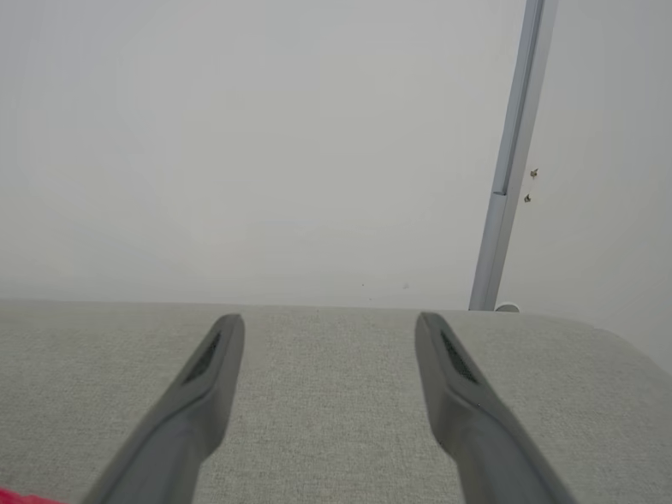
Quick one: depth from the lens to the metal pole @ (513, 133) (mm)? 578
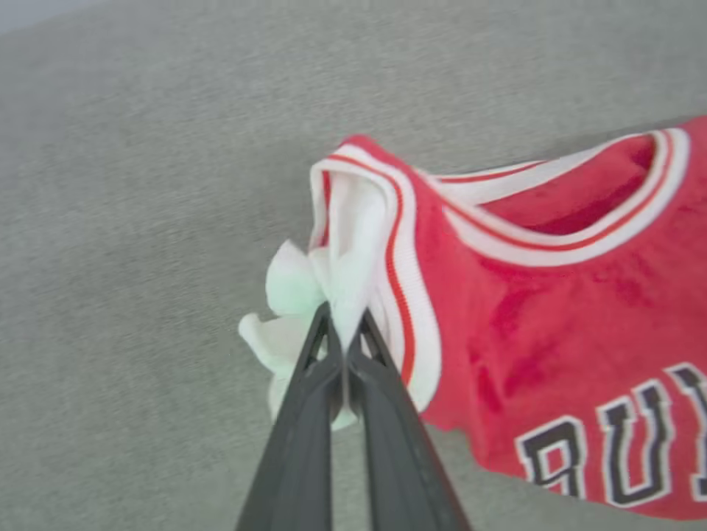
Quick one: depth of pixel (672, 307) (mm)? 175
